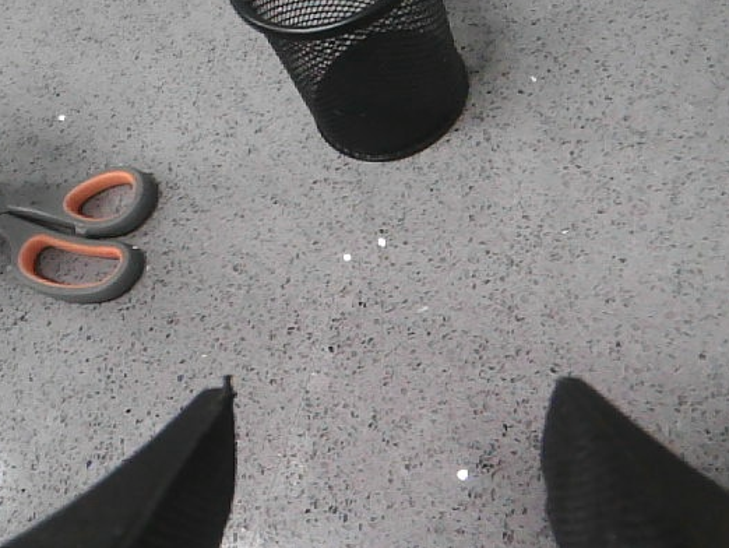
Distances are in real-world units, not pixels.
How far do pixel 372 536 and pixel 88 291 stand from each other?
0.613 ft

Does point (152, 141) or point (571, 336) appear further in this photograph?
point (152, 141)

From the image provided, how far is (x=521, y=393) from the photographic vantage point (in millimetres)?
275

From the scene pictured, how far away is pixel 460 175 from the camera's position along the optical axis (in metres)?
0.323

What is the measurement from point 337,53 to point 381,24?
0.071 ft

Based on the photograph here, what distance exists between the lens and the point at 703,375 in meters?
0.258

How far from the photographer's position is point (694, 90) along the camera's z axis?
0.305 metres

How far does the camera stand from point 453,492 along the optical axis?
26.8 cm

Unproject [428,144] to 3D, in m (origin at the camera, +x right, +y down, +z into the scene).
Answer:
(0.031, -0.064, 0.334)

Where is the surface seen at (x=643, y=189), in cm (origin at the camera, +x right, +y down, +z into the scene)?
(12.2, -3.7, 29.3)

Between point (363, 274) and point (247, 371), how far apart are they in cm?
6.8

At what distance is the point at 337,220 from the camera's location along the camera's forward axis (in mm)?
333

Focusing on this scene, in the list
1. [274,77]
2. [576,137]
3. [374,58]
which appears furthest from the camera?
[274,77]

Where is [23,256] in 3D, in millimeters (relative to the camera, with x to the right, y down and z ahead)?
(-177, -9, 367)

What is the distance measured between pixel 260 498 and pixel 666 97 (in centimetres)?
25.2

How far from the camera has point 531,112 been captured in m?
0.325

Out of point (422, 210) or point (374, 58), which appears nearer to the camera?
point (374, 58)

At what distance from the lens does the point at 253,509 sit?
28.9cm

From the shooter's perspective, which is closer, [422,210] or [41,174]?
[422,210]

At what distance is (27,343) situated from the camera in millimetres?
358

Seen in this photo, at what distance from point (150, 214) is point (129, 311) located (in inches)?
2.14

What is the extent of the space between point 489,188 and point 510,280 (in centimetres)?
4.8

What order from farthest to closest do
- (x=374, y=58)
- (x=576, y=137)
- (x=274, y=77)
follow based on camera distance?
1. (x=274, y=77)
2. (x=576, y=137)
3. (x=374, y=58)
